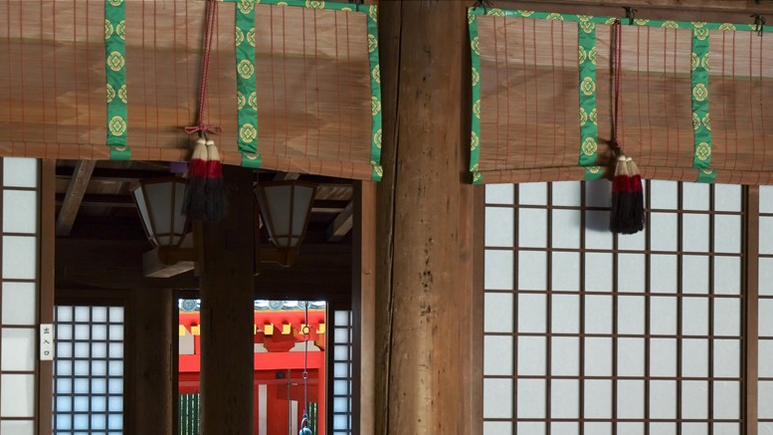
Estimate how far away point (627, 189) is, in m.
4.238
